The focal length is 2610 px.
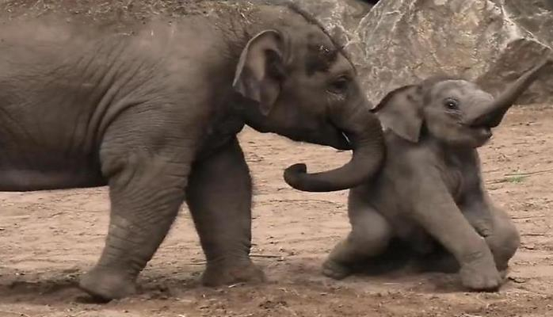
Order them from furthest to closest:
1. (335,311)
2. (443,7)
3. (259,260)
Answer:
(443,7) → (259,260) → (335,311)

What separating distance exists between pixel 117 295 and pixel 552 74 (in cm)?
1531

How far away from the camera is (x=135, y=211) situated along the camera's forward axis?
11.2 metres

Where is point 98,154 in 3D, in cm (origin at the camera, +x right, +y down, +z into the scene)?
(-79, -2, 1155)

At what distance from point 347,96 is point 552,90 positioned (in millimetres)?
14215

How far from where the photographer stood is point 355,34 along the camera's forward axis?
26641 mm

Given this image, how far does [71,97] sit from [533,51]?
14310mm

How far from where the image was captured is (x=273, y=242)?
15016 mm

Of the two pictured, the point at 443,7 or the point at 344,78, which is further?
the point at 443,7

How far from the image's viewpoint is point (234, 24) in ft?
38.8

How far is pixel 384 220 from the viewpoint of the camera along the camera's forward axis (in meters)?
12.2

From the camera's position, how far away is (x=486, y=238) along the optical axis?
39.4ft

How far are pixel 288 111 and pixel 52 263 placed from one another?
8.12 feet

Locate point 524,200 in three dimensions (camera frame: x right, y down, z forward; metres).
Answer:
(1.61, 0.27, 16.98)

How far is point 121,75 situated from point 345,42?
619 inches

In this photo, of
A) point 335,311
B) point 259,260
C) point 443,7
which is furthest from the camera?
point 443,7

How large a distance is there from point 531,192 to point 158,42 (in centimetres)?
646

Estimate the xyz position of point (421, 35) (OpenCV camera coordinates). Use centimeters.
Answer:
(142, -121, 2567)

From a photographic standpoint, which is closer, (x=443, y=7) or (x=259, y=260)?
(x=259, y=260)

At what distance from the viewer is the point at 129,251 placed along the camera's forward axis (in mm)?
11289

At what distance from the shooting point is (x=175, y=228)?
16437 millimetres

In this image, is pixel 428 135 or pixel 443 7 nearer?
pixel 428 135

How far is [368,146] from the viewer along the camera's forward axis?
1209cm
